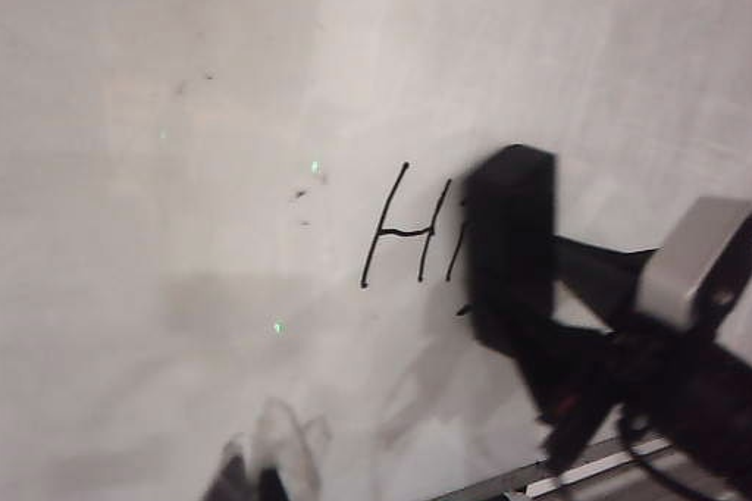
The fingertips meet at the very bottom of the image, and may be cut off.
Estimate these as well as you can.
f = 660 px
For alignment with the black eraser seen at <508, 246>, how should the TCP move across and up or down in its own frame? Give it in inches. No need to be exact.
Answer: 4 to the right; 4 down
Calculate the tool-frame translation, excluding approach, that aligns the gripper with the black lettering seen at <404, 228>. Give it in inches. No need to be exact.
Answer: 2 to the right; 4 down
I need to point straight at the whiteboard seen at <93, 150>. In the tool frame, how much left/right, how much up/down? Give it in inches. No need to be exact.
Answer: 3 to the left; 1 down
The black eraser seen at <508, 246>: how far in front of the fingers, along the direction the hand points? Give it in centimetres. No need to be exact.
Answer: 24
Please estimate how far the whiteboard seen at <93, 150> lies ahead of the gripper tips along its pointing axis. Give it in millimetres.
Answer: 172
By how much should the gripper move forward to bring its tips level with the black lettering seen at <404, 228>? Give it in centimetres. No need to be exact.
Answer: 24
